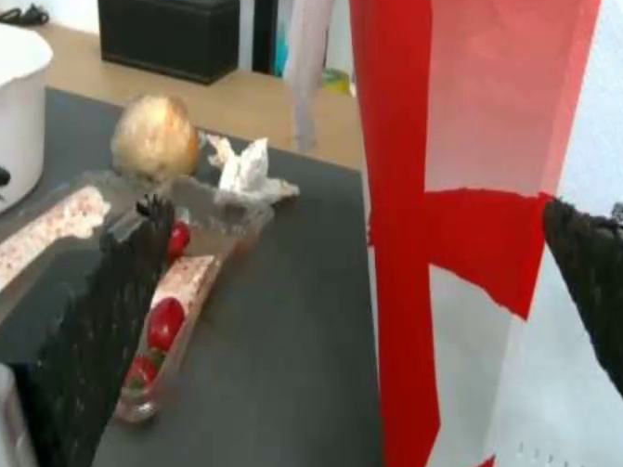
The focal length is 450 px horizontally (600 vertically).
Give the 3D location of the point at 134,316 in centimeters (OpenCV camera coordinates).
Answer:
(-4.1, 1.4, 10.6)

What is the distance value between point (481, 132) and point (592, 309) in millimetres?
63

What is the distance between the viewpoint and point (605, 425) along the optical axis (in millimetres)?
150

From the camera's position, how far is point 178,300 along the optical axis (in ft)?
1.025

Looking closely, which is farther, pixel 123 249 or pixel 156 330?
pixel 156 330

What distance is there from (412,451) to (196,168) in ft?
1.203

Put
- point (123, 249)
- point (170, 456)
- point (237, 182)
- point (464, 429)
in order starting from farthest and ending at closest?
point (237, 182)
point (170, 456)
point (464, 429)
point (123, 249)

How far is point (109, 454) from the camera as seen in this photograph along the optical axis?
0.263m

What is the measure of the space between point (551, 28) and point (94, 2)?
954 millimetres

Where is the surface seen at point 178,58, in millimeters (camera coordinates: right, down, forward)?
(-218, -217, 747)

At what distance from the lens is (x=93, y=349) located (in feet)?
0.299

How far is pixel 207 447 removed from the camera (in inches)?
10.79

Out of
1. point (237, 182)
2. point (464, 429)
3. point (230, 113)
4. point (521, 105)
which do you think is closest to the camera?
point (521, 105)

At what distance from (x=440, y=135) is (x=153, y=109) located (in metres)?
0.372

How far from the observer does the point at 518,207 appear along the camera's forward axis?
0.145 m

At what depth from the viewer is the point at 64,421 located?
0.268 feet

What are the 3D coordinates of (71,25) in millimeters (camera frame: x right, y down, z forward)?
(-485, -316, 917)

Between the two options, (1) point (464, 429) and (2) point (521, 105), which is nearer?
(2) point (521, 105)

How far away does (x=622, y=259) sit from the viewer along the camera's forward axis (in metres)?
0.094

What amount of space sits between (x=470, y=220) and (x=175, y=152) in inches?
14.42

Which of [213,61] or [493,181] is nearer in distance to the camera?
[493,181]

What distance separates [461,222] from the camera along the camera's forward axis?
0.528ft
